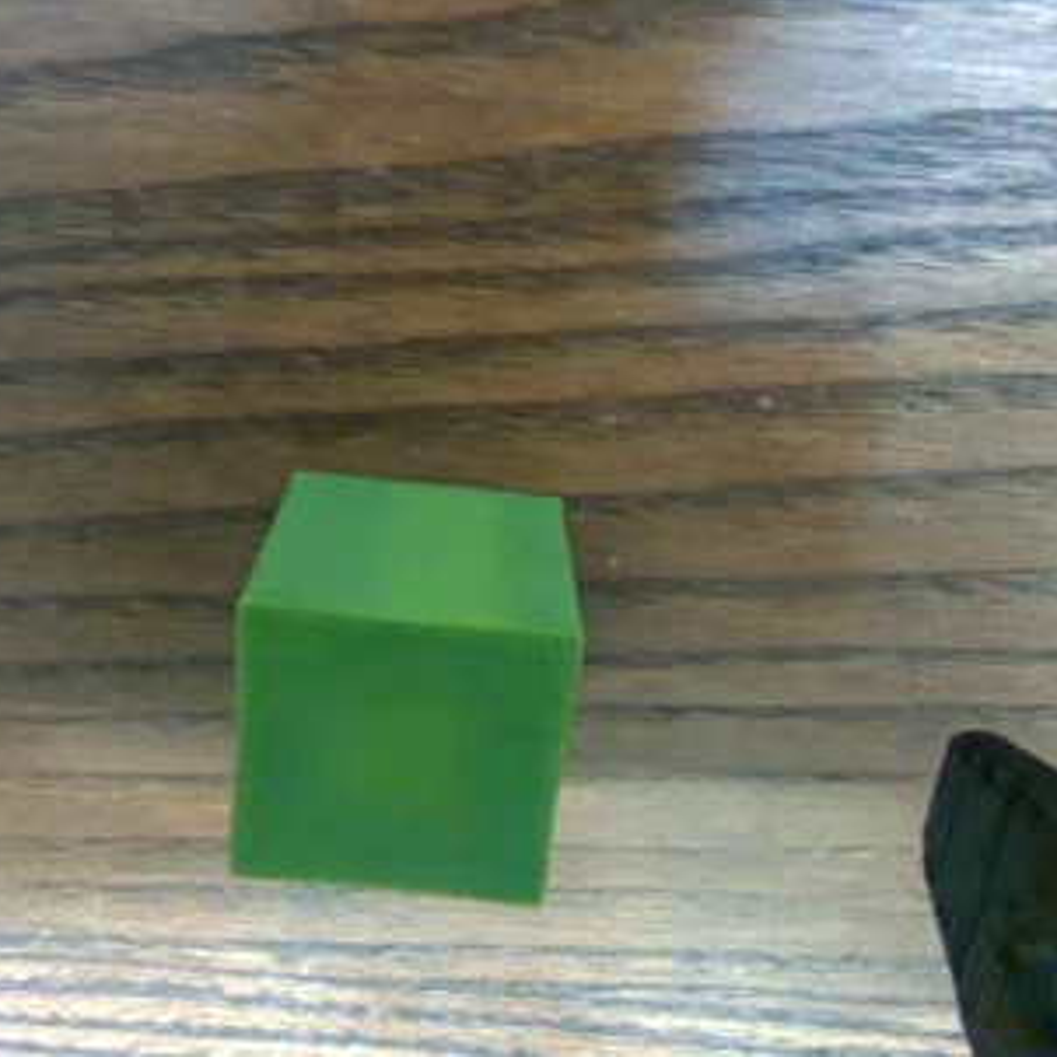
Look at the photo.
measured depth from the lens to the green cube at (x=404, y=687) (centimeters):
9
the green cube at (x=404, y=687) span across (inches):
1
